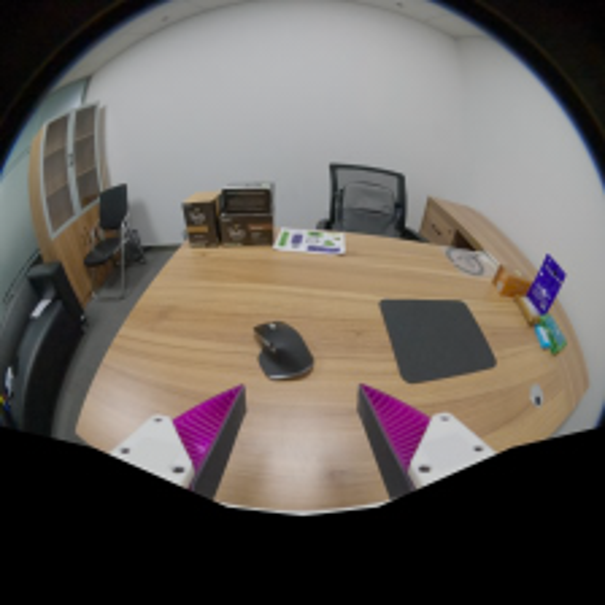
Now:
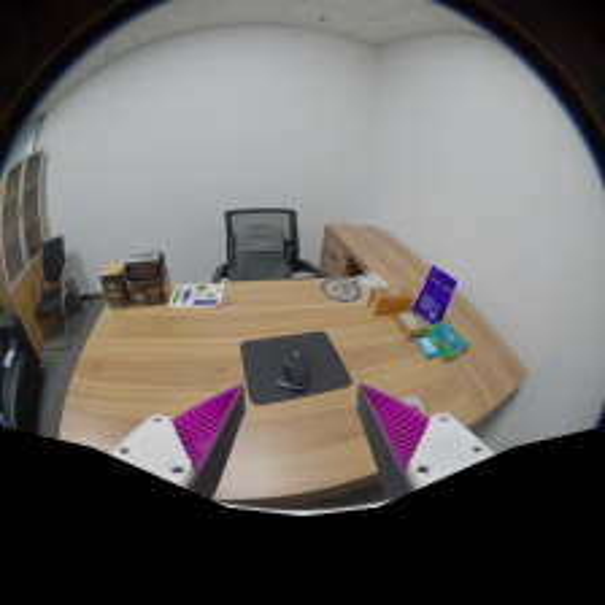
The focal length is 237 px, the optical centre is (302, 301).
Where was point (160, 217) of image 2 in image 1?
[245, 169]
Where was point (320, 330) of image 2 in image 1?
[459, 300]
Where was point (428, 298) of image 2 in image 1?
[541, 287]
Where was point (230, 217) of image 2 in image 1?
[335, 171]
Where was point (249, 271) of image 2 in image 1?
[356, 229]
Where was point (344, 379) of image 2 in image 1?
[488, 359]
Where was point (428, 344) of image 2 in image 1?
[543, 334]
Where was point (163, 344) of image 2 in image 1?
[271, 291]
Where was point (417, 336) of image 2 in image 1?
[535, 324]
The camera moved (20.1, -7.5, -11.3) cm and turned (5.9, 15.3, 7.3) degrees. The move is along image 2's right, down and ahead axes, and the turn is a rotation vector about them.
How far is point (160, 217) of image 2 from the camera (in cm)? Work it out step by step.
Same point in image 1: (245, 169)
Lens distortion: too large to triangulate
Depth ~ 159.0 cm
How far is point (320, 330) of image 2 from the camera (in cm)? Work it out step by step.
Same point in image 1: (459, 300)
Lens distortion: too large to triangulate
Depth ~ 71.1 cm
